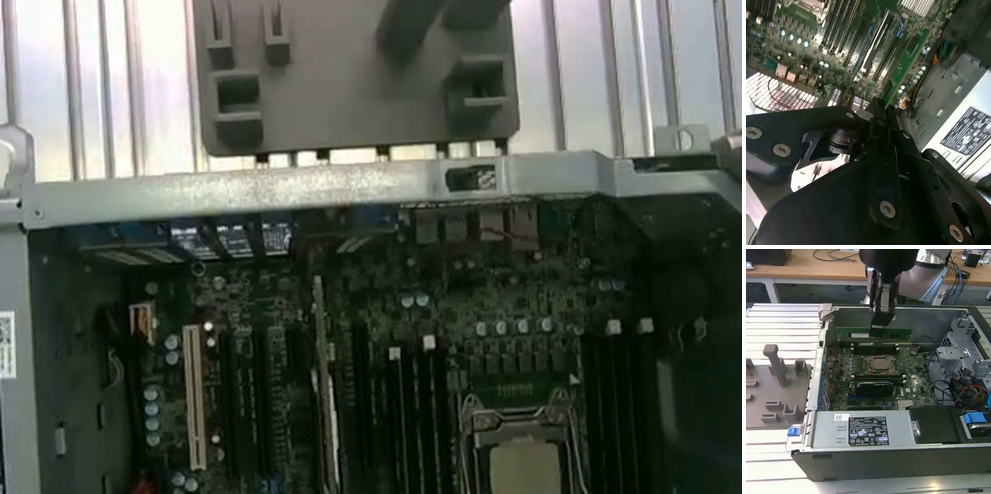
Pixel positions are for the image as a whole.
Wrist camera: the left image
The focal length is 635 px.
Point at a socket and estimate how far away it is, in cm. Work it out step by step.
Location: (525, 472)
Edges: (462, 478), (581, 468)
Span in the image = sqrt((581 - 462)**2 + (478 - 468)**2) = 119 px
Physical span ~ 7.5 cm
Depth = focal length * physical span / span in the image = 635 * 7.5 / 119 = 40.0 cm
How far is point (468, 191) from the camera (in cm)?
24.5
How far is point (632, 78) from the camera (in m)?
0.420
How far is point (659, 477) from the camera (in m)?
0.392
